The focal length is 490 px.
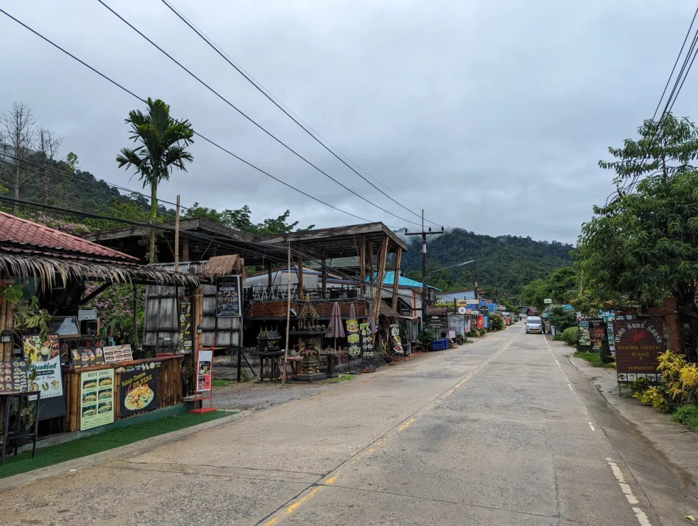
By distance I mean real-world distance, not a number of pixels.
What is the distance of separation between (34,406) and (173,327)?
1021 cm

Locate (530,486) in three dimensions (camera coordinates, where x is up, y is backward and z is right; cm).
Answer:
(-255, -555, 207)

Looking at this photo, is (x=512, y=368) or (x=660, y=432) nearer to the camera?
(x=660, y=432)

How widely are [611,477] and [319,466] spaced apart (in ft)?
12.0

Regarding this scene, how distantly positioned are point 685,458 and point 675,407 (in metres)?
3.82

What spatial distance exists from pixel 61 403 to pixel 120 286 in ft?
44.2

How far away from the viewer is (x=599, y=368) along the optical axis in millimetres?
21203

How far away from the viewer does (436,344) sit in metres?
35.0

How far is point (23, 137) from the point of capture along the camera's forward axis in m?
20.4

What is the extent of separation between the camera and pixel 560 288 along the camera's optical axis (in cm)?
6262

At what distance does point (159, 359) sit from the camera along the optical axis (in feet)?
33.3

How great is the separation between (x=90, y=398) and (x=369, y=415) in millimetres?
5222

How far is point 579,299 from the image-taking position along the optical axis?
98.9ft

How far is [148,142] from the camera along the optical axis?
18422 millimetres

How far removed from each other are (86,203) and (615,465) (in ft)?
61.3

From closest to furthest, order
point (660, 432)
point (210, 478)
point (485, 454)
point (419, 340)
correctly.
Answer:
point (210, 478)
point (485, 454)
point (660, 432)
point (419, 340)

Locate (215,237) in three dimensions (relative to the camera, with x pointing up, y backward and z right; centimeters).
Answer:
(104, -1952, -537)

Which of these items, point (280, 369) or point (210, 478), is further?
point (280, 369)

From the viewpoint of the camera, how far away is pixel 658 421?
10234 mm

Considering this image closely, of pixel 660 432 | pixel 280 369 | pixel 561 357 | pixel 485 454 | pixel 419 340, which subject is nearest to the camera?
pixel 485 454

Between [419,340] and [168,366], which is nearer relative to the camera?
[168,366]

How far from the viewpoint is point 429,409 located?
413 inches

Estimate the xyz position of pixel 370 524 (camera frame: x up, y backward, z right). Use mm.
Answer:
(-2375, -4426, 195)
